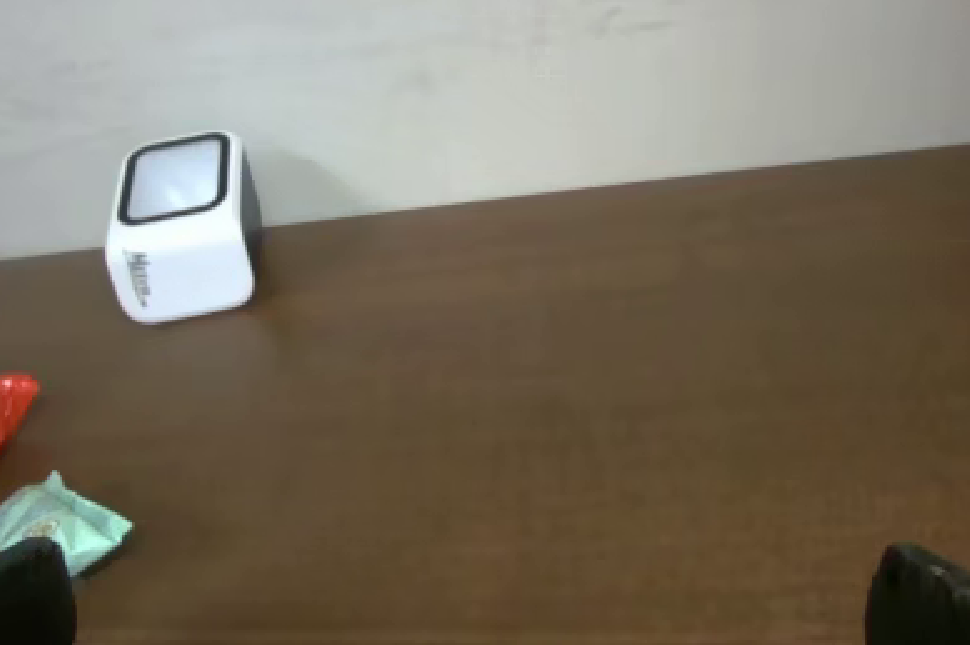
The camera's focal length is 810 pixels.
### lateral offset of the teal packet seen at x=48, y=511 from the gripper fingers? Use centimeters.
17.3 cm left

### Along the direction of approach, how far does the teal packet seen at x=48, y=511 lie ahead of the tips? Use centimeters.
about 19.1 cm

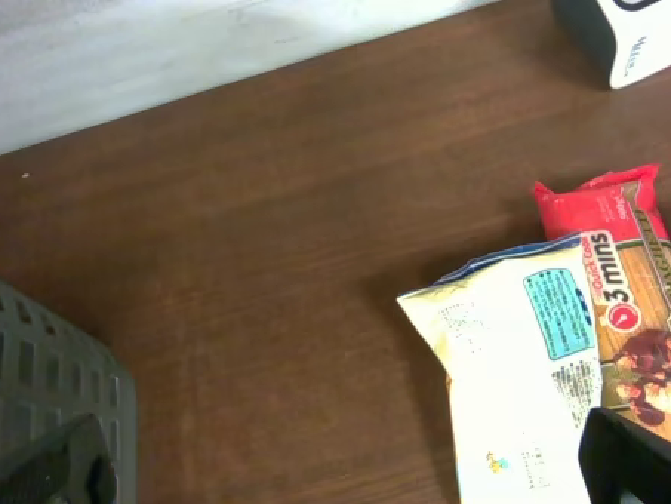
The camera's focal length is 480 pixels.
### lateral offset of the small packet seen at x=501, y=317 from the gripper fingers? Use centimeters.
10.5 cm right

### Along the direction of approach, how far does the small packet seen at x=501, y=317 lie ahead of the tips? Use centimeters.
about 20.8 cm

